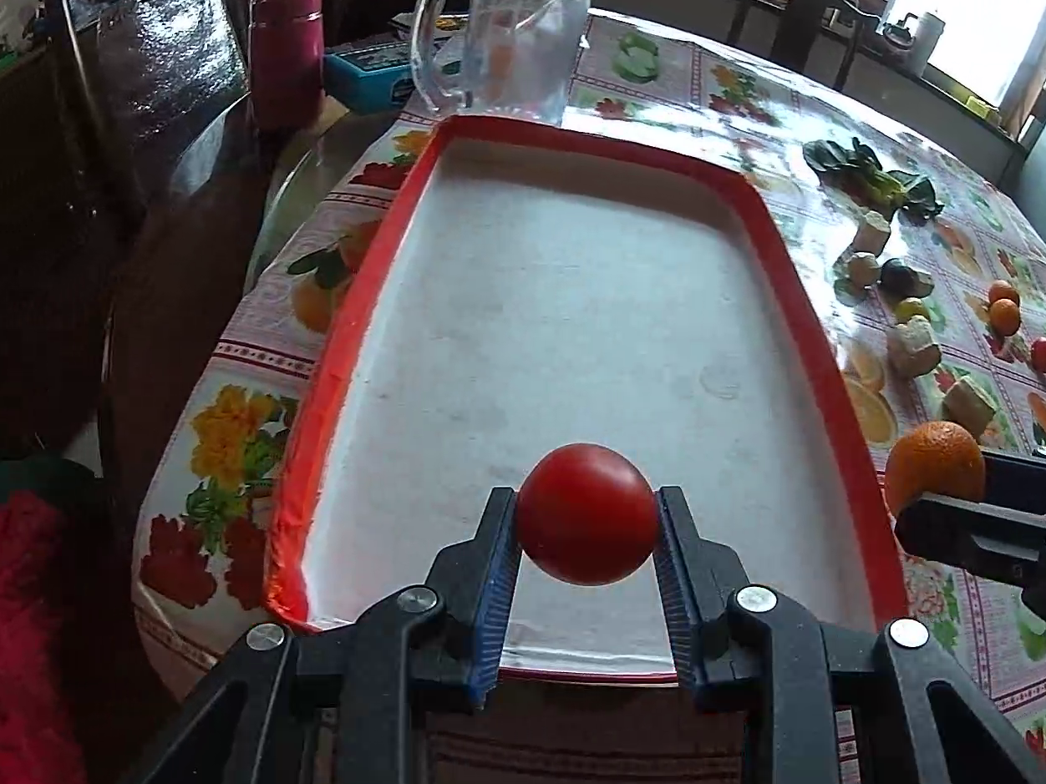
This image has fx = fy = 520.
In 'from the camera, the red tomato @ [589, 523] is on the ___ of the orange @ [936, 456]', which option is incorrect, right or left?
Right
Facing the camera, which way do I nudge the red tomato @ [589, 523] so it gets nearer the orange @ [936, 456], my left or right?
Left
